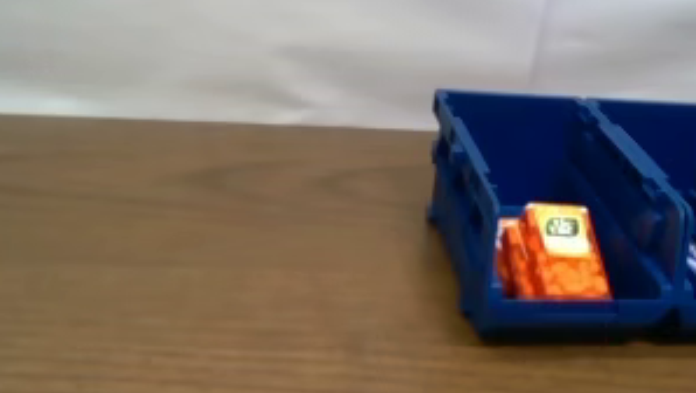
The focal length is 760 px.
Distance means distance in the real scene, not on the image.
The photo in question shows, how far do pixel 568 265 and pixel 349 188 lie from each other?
0.185 metres

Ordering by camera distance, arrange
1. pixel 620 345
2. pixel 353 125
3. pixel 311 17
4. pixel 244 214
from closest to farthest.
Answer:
1. pixel 620 345
2. pixel 244 214
3. pixel 311 17
4. pixel 353 125

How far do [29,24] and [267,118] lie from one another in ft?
0.610

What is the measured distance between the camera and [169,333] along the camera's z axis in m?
0.380

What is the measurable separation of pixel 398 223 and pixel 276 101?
0.168m

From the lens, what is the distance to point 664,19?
596mm

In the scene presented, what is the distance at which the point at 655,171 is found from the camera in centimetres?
39.6

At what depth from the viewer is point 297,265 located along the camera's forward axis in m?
0.441

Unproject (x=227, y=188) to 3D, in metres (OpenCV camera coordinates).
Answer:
(-0.081, -0.005, 0.516)

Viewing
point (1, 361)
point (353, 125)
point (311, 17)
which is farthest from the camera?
point (353, 125)

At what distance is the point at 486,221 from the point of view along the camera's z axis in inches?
14.49

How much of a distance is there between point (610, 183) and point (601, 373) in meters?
0.113

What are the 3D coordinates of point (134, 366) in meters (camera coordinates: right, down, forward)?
(-0.102, 0.081, 0.357)

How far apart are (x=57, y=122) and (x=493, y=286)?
0.380 metres

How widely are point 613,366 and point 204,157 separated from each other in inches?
12.42

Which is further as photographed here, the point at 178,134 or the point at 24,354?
the point at 178,134

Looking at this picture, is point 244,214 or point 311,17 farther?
point 311,17

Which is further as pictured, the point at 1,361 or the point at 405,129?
the point at 405,129

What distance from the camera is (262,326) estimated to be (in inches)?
15.34

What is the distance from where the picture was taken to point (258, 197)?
0.510 m

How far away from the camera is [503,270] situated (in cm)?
40.8

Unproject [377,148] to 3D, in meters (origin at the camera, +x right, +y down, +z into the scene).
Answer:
(0.023, -0.036, 0.593)

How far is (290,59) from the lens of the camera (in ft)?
1.932
